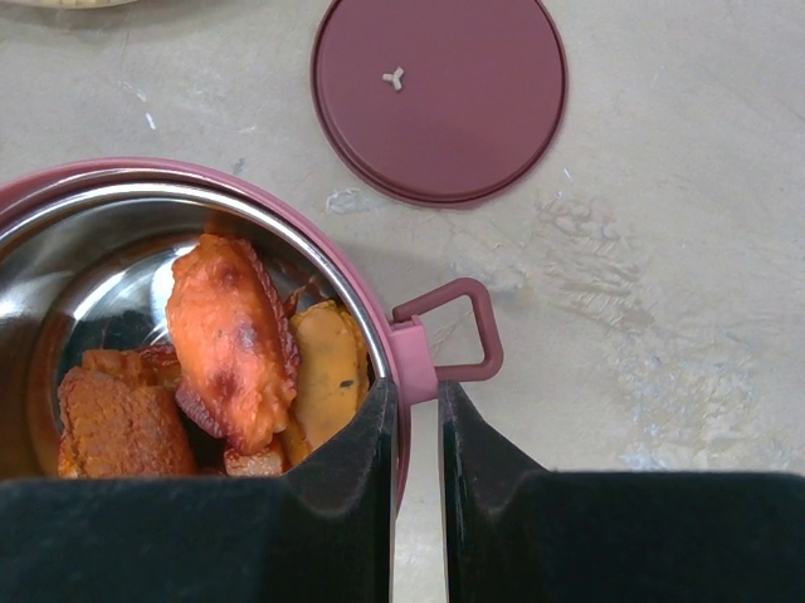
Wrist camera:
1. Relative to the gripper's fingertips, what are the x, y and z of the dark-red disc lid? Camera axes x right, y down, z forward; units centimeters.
(1.1, -16.6, 16.8)
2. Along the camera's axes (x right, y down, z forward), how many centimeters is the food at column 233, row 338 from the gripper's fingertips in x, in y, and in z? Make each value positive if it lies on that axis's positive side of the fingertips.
(-5.6, -2.6, 1.9)
